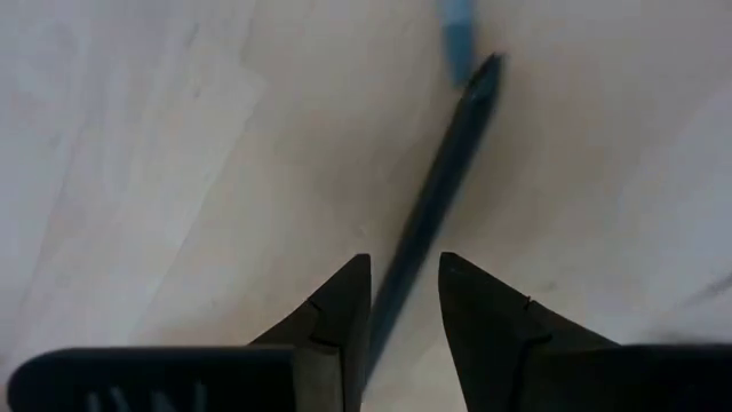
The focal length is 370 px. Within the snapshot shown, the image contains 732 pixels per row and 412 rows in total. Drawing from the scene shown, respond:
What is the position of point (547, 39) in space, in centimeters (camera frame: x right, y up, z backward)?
(5.1, 4.8, -10.4)

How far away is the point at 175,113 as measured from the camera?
0.421 ft

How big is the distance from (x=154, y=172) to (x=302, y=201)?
0.189 ft

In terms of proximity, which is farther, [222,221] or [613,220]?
[222,221]

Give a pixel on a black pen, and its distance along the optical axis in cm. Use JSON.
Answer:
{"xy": [440, 172], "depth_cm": 12.2}

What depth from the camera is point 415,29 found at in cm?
10.8

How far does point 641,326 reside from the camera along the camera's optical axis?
0.132 meters

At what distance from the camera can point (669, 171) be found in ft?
0.367

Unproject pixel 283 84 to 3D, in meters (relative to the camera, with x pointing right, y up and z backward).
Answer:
(-0.028, 0.041, -0.120)

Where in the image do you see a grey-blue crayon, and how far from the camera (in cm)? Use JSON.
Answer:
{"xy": [456, 36], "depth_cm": 10.7}

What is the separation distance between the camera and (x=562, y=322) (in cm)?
6.5

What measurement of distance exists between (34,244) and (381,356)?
0.157 metres

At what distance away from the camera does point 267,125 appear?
4.94 inches

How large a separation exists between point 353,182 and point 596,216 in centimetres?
8.1

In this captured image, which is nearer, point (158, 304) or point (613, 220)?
point (613, 220)

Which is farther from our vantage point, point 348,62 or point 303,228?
point 303,228

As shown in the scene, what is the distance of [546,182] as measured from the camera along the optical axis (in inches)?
4.67

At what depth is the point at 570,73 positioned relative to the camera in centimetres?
10.7

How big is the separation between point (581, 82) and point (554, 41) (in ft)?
0.048
